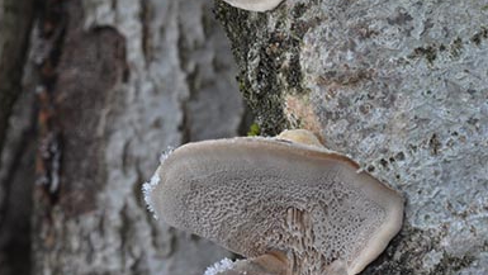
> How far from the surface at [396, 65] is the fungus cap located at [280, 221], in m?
Around 0.056 m.
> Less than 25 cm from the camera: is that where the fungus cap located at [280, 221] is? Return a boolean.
false
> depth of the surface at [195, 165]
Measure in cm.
Roughly 41.8 cm.
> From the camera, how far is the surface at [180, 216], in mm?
Roughly 439 mm from the viewpoint.
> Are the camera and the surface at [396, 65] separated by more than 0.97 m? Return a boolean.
false
